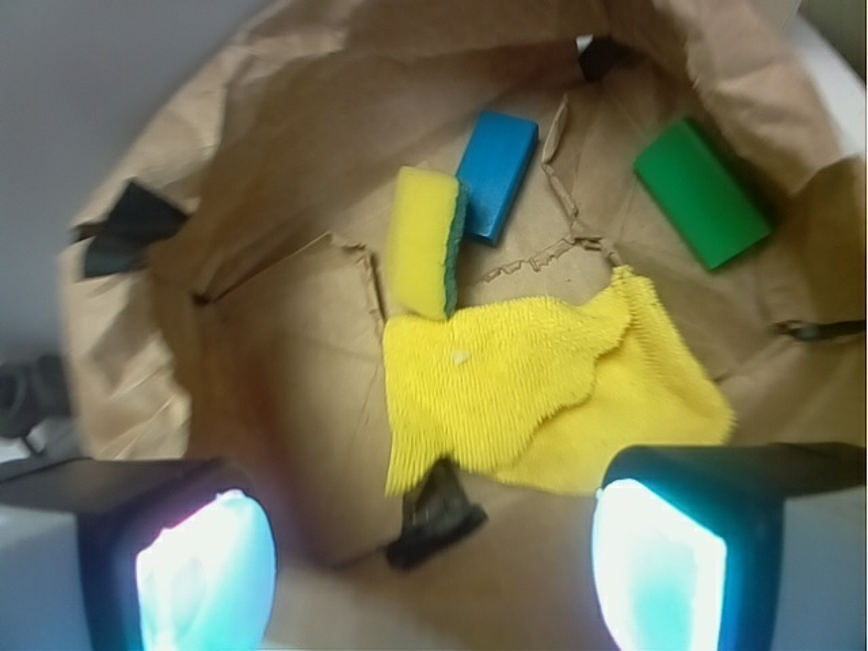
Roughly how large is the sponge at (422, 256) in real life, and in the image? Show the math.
Actual size ≈ 6.3 cm
Edge pixels: (416, 315), (431, 171)
Size in the image = √((431 − 416)² + (315 − 171)²) = 145 px
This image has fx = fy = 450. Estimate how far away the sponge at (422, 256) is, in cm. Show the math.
Depth = focal length × actual size ÷ size in the image = 450 × 6.3 ÷ 145 = 19.6 cm
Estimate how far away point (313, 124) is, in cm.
20.6
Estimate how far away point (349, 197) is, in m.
0.238
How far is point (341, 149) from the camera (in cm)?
22.2
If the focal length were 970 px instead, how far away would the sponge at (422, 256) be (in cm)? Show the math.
Depth = focal length × actual size ÷ size in the image = 970 × 6.3 ÷ 145 = 42.1 cm
